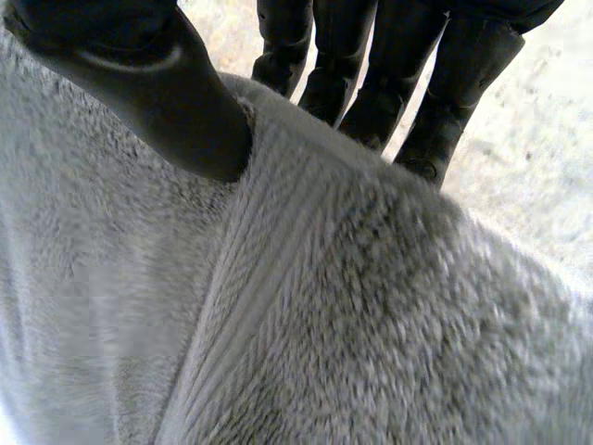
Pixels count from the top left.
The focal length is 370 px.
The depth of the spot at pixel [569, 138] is 0.602m.
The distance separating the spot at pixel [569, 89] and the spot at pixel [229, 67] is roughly 0.659m.
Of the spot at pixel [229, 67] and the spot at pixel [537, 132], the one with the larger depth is the spot at pixel [229, 67].
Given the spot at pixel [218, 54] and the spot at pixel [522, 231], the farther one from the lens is the spot at pixel [218, 54].
